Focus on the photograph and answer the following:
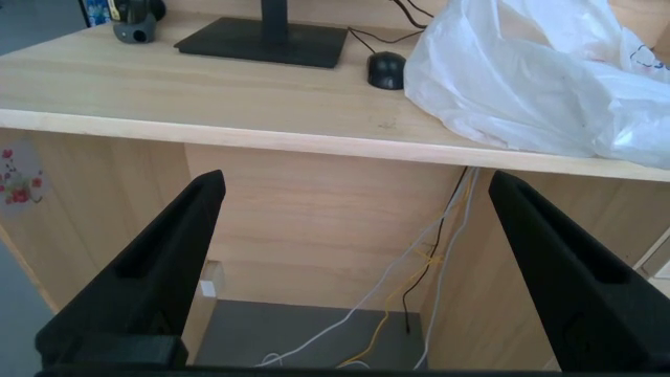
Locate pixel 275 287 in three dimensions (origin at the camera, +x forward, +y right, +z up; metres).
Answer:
(1.074, -0.174, -0.286)

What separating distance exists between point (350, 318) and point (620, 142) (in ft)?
3.080

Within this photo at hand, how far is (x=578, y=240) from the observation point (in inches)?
3.71

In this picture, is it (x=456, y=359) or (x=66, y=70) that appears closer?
(x=66, y=70)

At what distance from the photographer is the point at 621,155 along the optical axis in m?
0.259

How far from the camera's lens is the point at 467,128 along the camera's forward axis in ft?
1.058

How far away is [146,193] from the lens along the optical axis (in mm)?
668

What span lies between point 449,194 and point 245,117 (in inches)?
25.47

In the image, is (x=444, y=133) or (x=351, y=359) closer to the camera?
(x=444, y=133)

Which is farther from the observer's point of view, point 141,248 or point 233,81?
point 233,81

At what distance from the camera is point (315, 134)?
31.0cm

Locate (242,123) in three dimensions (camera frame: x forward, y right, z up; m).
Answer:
(0.318, -0.083, 0.067)

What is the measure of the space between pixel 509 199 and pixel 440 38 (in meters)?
0.274

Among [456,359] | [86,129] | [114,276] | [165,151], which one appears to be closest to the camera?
[114,276]

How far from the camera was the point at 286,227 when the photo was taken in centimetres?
93.4

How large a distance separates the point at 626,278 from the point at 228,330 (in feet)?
3.612

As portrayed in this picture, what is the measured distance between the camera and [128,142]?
60.3cm

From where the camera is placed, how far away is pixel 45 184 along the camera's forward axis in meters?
0.444

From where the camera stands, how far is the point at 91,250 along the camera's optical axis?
1.767ft

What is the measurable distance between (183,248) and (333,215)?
809 mm

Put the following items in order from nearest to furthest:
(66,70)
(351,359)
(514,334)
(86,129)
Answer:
(86,129), (66,70), (514,334), (351,359)

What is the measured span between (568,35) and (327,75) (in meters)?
0.304

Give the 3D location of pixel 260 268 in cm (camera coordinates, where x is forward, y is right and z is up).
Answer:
(102.7, -21.3, -21.7)
